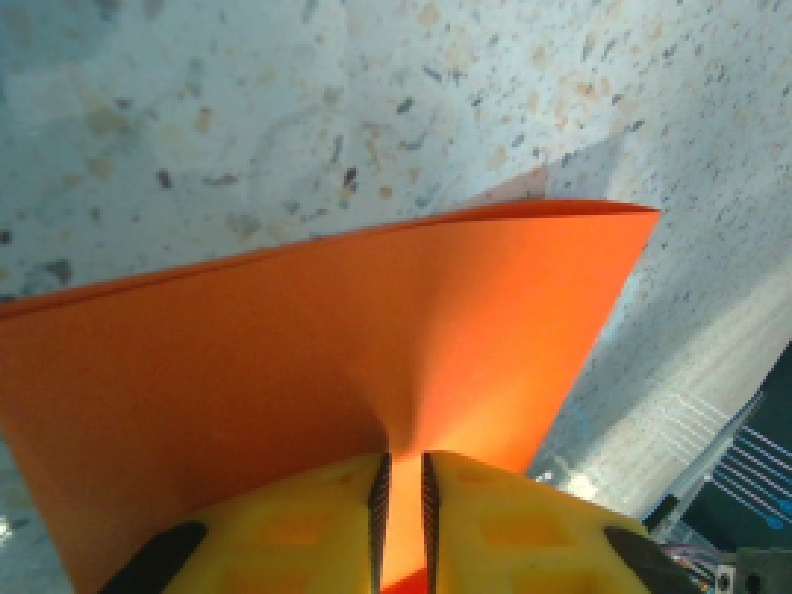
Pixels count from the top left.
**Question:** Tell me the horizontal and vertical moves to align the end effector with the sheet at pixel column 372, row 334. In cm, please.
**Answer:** left: 0.5 cm; up: 3.6 cm

